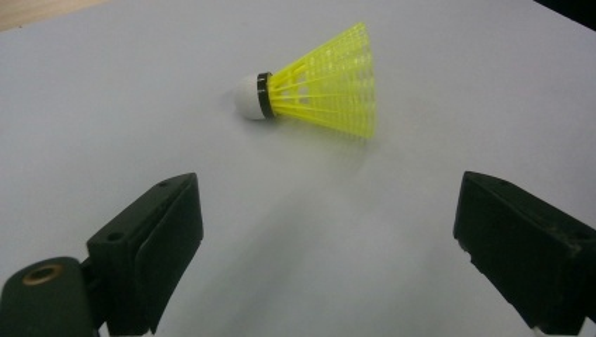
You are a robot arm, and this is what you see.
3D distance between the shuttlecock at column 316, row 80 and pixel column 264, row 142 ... 1.9 inches
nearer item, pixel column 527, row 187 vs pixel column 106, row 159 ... pixel column 106, row 159
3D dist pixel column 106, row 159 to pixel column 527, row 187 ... 9.8 inches
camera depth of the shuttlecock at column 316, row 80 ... 6.4 inches
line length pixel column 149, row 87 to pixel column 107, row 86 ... 1.0 inches
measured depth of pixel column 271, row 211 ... 6.3 inches
